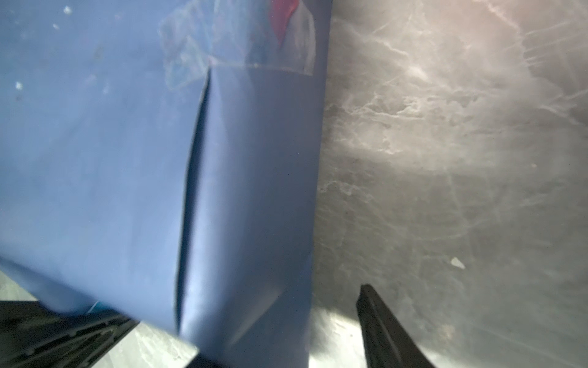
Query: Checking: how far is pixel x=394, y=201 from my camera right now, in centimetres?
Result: 10.9 centimetres
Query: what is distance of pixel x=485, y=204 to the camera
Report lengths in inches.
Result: 3.9 inches
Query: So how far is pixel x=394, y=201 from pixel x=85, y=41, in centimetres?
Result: 14.0 centimetres
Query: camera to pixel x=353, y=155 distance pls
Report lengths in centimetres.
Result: 11.6 centimetres
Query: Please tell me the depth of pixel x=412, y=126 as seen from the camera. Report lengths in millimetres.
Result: 108 millimetres
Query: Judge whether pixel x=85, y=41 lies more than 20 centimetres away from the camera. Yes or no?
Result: No
